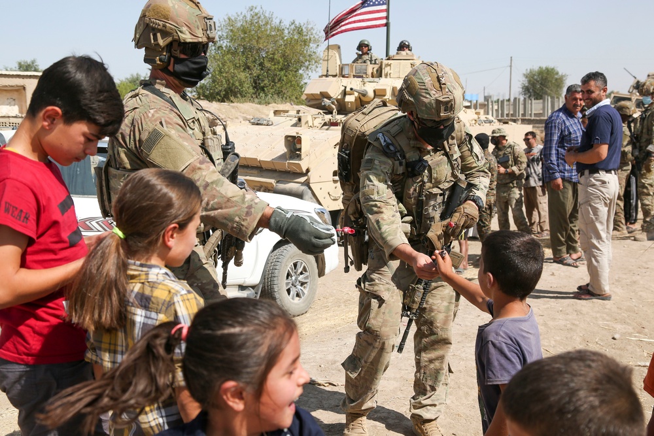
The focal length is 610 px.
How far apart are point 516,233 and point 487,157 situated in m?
7.78

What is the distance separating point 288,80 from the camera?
38750 mm

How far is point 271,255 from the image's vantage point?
6.55m

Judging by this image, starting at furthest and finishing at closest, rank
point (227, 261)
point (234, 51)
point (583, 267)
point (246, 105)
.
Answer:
point (234, 51) > point (246, 105) > point (583, 267) > point (227, 261)

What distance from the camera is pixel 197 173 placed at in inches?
110

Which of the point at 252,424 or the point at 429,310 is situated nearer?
the point at 252,424

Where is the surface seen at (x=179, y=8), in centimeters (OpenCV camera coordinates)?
(-74, -105, 306)

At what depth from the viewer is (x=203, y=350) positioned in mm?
1573

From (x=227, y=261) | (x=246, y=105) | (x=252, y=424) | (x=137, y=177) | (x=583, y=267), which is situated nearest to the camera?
(x=252, y=424)

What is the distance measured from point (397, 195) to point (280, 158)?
690 cm

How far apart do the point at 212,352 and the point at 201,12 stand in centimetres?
217

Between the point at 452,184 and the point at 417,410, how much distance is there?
1.47 meters

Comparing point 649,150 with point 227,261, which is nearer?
point 227,261

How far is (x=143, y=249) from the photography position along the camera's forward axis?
2.02m

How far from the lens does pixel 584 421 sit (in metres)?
1.38

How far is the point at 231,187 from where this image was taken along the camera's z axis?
111 inches

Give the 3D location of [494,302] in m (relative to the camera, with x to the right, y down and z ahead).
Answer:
(0.72, 0.36, 2.63)

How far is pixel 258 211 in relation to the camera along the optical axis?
9.12 ft

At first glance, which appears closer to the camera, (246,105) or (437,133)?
(437,133)

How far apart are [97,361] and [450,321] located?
7.84 ft

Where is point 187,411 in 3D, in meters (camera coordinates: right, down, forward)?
(-0.43, 0.60, 1.88)

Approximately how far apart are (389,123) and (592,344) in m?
3.23

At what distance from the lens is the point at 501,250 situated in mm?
2580
